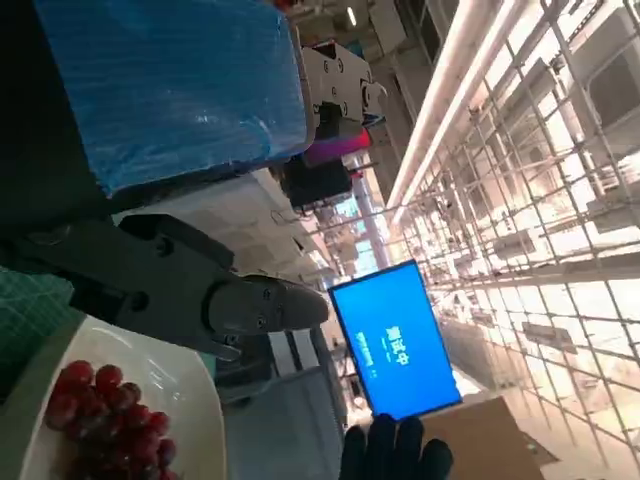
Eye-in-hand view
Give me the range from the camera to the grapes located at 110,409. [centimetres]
25.8 cm.
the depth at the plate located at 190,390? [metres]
0.409 m.
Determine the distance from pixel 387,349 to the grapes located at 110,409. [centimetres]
124.4 cm.
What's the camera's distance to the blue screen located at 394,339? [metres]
1.410 m.
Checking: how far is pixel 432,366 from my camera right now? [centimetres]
138.7 cm.
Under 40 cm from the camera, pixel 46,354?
Yes.
